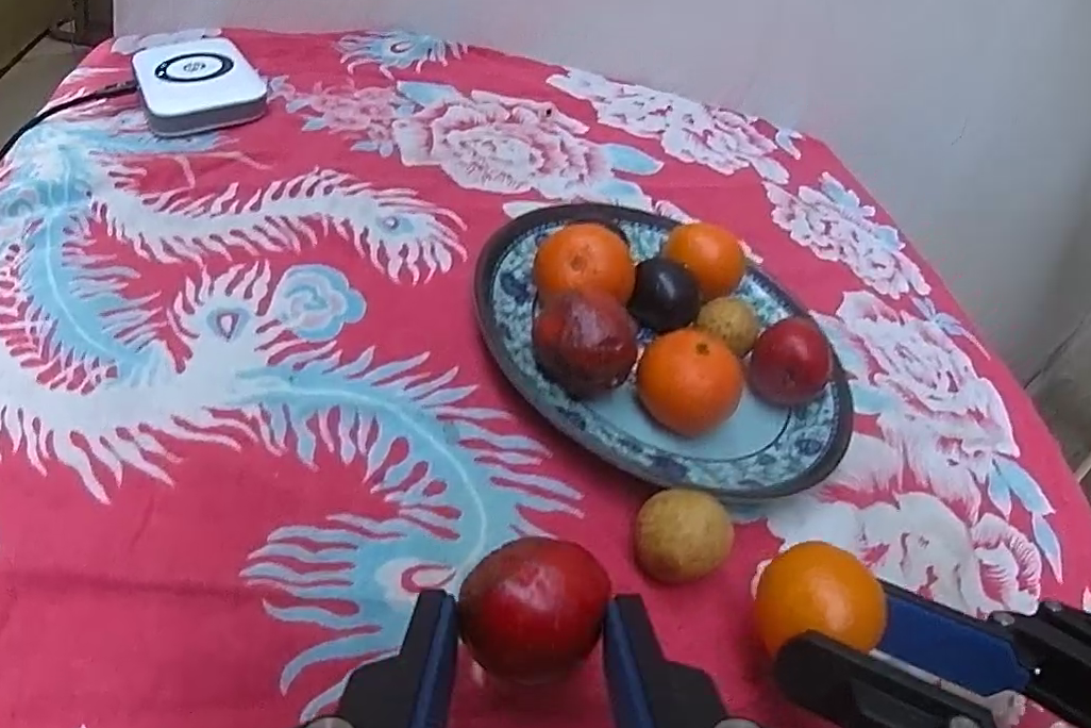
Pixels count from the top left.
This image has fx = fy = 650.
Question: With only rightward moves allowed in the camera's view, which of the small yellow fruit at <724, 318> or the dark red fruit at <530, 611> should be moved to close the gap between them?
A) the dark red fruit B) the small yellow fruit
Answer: A) the dark red fruit

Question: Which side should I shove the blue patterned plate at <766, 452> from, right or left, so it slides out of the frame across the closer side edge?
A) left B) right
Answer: A) left

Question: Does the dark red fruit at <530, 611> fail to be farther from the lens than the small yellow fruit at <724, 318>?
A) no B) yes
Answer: B) yes

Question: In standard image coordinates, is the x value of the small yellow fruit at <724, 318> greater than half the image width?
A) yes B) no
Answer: A) yes

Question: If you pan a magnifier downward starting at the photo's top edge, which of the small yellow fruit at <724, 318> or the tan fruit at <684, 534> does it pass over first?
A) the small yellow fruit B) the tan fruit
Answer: A) the small yellow fruit

